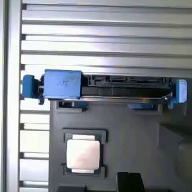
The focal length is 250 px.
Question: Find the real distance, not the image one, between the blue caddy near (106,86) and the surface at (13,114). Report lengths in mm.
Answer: They're about 205 millimeters apart.

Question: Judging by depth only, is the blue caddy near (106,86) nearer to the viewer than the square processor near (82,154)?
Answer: Yes.

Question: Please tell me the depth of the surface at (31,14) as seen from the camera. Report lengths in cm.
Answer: The depth is 34.9 centimeters.

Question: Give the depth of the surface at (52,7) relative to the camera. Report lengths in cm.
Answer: It's about 34.7 centimeters away.

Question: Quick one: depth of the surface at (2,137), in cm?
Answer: About 34.7 centimeters.

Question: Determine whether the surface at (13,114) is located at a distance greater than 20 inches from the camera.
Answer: No.

